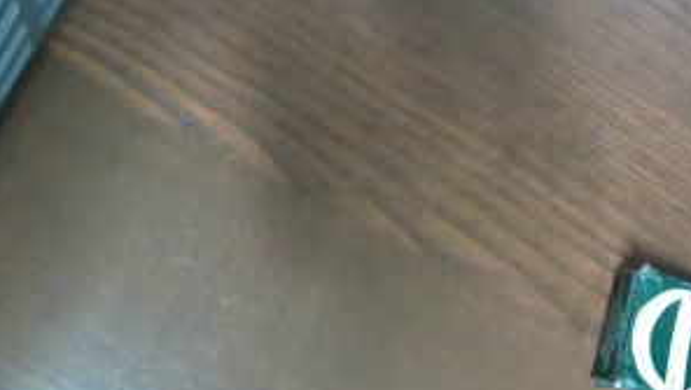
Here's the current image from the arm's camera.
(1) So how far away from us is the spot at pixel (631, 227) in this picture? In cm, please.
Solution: 40.8 centimetres
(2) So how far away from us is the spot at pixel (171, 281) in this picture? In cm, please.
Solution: 35.9 centimetres
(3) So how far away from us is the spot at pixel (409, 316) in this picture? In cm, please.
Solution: 37.7 centimetres
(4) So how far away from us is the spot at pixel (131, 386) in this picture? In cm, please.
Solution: 34.8 centimetres
